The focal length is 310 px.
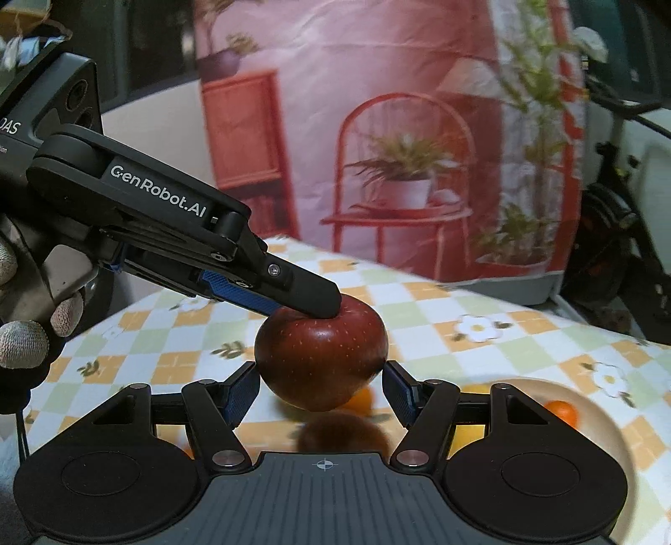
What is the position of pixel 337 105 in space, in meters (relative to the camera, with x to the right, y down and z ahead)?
(0.042, -0.484, 0.702)

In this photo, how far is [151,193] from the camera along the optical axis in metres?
0.080

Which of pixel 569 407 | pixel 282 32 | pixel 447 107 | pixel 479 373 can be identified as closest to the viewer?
pixel 569 407

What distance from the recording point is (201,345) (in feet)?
1.172

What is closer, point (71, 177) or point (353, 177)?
point (71, 177)

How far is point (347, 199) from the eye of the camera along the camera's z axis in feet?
2.743

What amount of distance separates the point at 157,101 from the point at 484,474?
1.299m

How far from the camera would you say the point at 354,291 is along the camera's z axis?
0.437m

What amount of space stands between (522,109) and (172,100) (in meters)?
1.195

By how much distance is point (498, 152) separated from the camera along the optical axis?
2.528ft

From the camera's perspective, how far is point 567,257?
0.945m

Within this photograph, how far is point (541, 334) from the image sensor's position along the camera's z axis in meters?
0.309

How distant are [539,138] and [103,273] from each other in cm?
165.8

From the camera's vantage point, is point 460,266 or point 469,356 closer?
point 469,356

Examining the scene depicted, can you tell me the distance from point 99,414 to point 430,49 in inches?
37.60

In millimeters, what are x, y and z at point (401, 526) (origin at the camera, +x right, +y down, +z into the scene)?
(13, 38, 39)

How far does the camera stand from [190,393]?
85 millimetres

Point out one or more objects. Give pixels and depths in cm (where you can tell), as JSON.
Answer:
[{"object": "orange", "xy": [562, 413]}, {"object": "floral backdrop", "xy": [399, 147], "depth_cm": 76.5}]
